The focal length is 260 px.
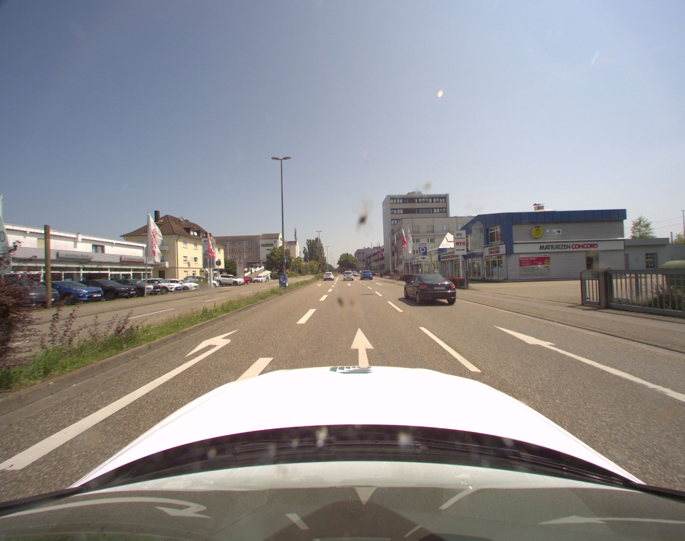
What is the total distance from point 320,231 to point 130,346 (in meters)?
51.4

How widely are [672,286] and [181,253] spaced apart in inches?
2249

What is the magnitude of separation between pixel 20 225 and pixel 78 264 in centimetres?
599

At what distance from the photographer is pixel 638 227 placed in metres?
52.2

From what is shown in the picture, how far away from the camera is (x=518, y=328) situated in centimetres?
657

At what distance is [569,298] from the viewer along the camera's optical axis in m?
11.1

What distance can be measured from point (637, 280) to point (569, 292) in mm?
5701

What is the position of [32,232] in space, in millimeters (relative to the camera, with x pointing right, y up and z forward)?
(-30338, 3494, 24723)

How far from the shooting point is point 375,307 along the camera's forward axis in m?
10.8

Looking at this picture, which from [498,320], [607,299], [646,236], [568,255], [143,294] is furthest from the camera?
[646,236]

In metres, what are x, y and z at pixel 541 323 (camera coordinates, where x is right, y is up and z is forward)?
(5.33, -1.47, 7.03)

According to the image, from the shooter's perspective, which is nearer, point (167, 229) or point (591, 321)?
point (591, 321)

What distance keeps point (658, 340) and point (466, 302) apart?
6.61 m

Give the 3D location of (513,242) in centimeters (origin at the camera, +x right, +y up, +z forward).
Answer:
(1580, 248, 2434)

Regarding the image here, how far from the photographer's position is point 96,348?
14.7 ft

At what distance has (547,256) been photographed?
80.9 feet

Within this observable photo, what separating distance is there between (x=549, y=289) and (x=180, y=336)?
18372 millimetres

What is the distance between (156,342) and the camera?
5.19 metres

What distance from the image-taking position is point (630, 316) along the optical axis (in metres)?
7.04

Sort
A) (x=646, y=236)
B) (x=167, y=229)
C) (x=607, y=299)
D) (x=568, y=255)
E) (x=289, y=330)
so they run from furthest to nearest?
(x=646, y=236) → (x=167, y=229) → (x=568, y=255) → (x=607, y=299) → (x=289, y=330)

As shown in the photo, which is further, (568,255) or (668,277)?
(568,255)

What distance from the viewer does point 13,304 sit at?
3.19 m

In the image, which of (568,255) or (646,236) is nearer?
(568,255)
